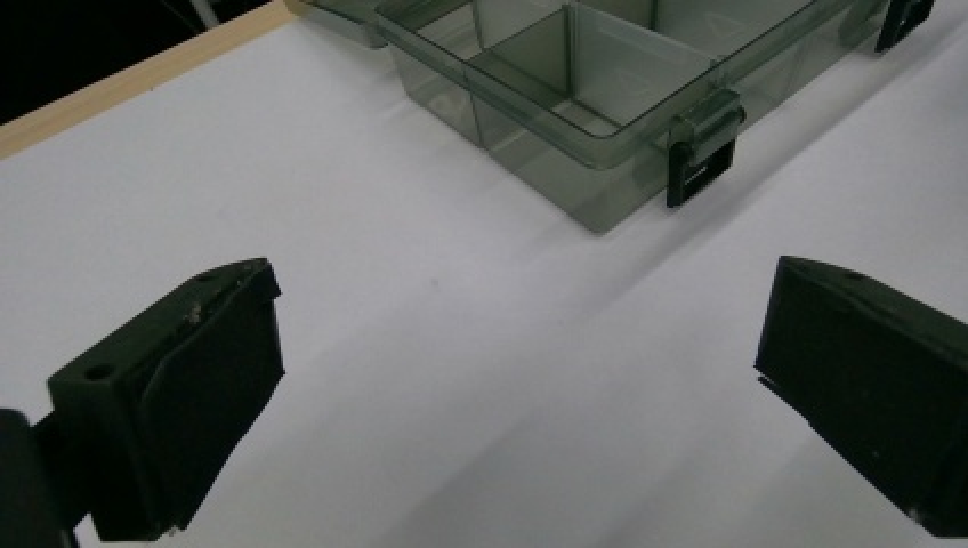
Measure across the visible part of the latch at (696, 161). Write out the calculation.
True span ≈ 3.4 cm
Opposite edges: (685, 200), (717, 92)
Span in the image = √((717 − 685)² + (200 − 92)²) = 113 px
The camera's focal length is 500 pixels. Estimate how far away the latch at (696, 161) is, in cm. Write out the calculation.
Distance = focal length × true span / span in the image = 500 × 3.4 / 113 = 15.0 cm
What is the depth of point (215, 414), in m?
0.07
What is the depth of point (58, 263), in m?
0.20
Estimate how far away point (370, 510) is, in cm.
12.6
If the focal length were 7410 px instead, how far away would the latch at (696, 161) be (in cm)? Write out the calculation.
Distance = focal length × true span / span in the image = 7410 × 3.4 / 113 = 223.0 cm
